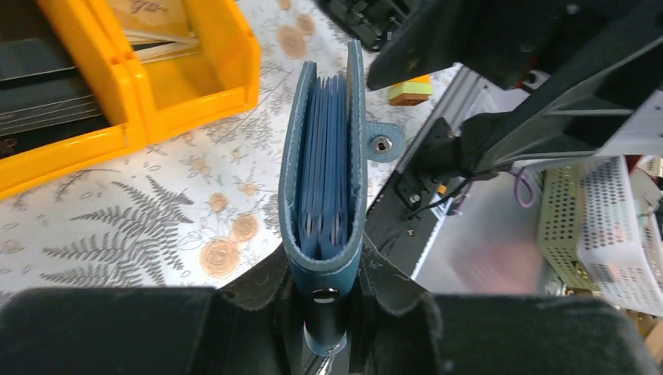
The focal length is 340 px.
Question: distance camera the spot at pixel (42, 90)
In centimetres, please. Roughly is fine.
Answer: 27 centimetres.

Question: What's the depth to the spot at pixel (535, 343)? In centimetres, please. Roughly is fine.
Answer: 3 centimetres.

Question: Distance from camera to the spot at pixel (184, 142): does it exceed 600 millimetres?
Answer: No.

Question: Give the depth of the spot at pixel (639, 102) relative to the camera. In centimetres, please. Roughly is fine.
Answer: 15 centimetres.

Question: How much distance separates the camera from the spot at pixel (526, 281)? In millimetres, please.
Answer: 719 millimetres.

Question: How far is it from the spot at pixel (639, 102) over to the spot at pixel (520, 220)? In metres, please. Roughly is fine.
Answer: 0.67 metres.

